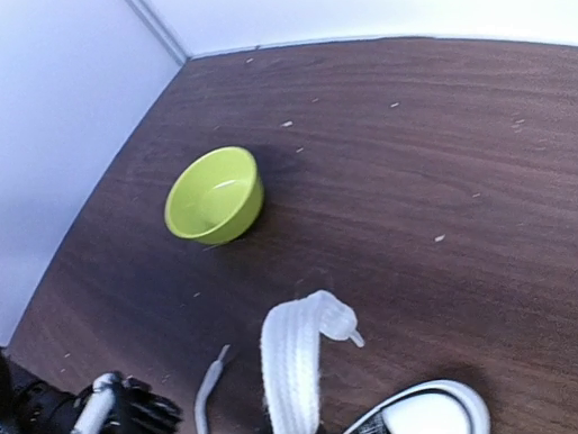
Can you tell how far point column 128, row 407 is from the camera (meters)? 0.116
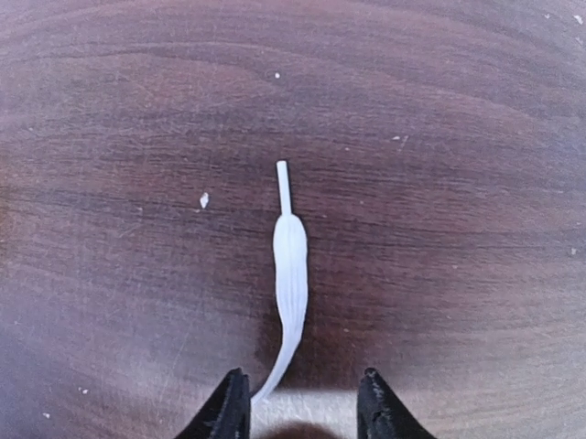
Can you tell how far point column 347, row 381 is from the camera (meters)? 0.105
